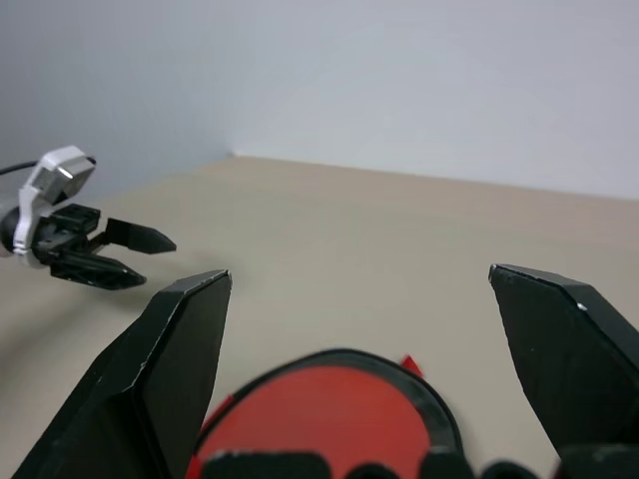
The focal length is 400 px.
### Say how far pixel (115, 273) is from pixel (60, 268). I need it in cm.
5.1 cm

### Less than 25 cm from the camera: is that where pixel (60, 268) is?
No

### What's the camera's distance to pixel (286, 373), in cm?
29.1 cm

